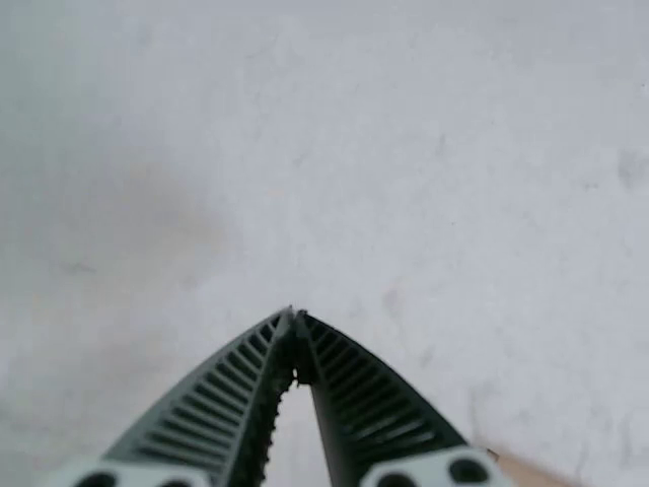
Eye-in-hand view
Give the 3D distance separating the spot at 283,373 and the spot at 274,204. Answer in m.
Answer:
Roughly 0.079 m.
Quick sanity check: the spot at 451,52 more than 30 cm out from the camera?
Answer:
No.
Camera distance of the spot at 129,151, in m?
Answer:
Depth: 0.163 m.
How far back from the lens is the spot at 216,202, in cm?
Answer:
Estimated at 16.9 cm.
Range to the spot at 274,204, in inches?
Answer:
Looks like 6.9 in.
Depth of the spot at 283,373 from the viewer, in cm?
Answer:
Looks like 11.0 cm.
